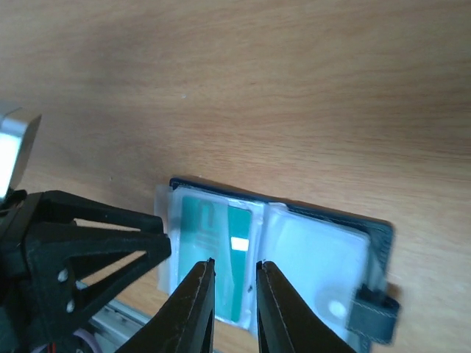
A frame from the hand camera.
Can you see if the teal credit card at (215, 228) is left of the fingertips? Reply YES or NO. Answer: YES.
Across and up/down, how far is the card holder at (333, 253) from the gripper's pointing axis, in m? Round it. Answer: You'd move 0.06 meters right and 0.04 meters down.
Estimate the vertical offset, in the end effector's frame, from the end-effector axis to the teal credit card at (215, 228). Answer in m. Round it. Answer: Shift 0.05 meters down.
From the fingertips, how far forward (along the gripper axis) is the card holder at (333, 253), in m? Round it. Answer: About 0.06 meters.
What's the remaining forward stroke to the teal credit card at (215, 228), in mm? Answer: Looks like 97 millimeters.
